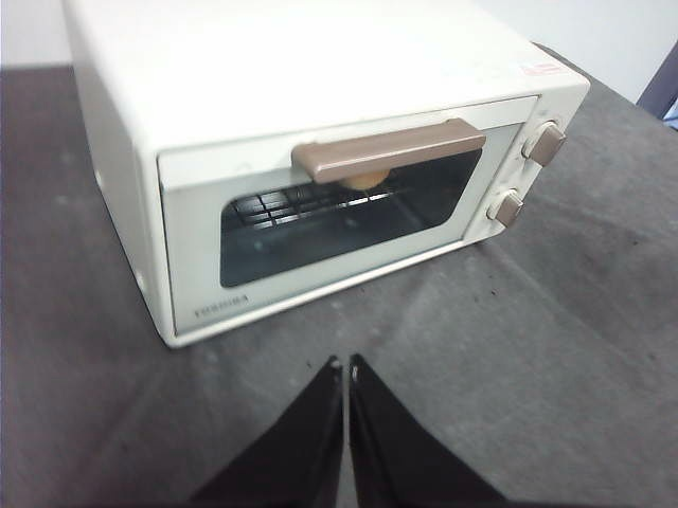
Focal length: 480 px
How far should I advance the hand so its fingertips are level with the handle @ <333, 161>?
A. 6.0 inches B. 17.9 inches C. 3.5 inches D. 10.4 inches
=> A
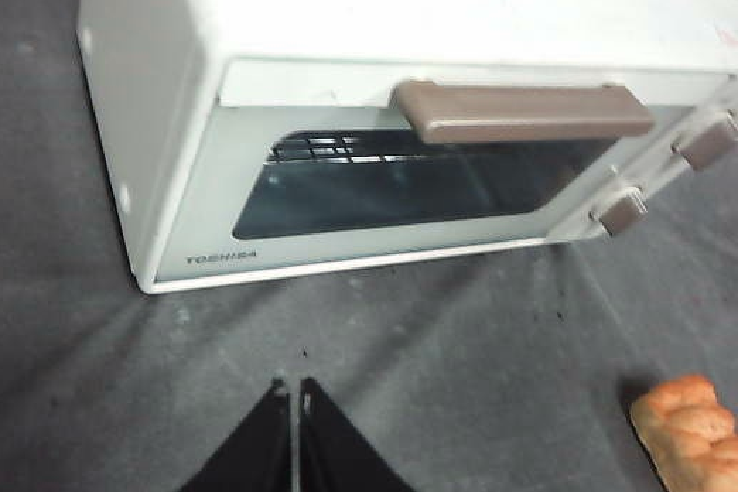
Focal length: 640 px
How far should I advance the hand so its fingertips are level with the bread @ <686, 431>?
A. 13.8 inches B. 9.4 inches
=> B
